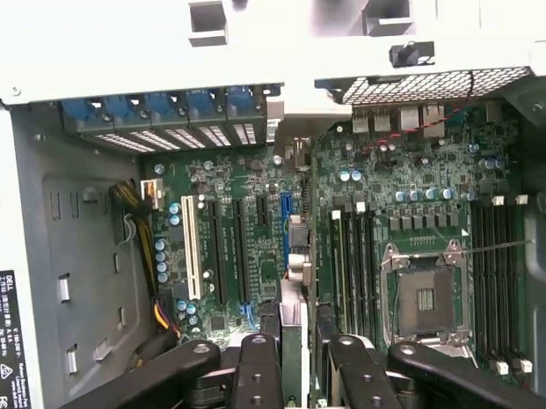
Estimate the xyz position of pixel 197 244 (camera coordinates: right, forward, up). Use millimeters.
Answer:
(-62, 285, -33)

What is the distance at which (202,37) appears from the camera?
267mm

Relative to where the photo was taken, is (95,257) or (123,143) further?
(123,143)

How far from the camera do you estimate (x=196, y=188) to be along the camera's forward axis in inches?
11.51

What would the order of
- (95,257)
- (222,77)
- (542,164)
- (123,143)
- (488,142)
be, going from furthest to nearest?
1. (488,142)
2. (542,164)
3. (123,143)
4. (95,257)
5. (222,77)

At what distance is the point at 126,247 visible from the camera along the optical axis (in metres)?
0.256

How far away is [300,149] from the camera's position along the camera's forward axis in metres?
0.144

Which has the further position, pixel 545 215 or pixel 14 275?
pixel 545 215

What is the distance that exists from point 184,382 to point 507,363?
0.314 metres

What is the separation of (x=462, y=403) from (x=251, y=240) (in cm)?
22.2

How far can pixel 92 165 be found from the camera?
0.215m

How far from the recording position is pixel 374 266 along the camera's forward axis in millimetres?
293

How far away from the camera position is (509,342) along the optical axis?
299 mm

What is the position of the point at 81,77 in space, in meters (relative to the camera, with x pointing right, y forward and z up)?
(-0.079, 0.142, 0.052)

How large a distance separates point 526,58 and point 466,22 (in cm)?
20.6

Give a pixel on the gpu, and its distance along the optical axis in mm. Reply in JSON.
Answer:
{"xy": [293, 346], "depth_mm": 127}

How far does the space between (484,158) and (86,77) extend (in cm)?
30.2

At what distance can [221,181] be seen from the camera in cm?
29.3

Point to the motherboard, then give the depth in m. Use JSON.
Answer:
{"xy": [238, 179], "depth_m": 0.293}
